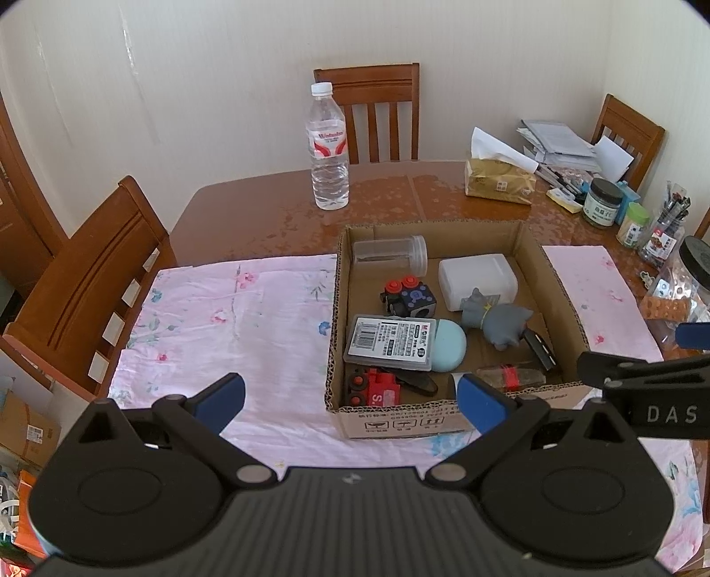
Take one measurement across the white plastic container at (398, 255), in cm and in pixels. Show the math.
Real span ≈ 8.9 cm
Edges: (354, 262), (427, 255)
Apparent span = √((427 − 354)² + (262 − 255)²) = 73 px
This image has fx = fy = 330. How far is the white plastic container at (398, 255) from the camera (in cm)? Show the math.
Depth = focal length × real span / apparent span = 330 × 8.9 / 73 = 40.2 cm
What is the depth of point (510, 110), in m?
1.130
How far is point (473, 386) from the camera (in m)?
0.122
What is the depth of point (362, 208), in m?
0.567
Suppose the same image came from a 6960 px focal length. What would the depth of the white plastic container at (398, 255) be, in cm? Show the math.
Depth = focal length × real span / apparent span = 6960 × 8.9 / 73 = 848.5 cm
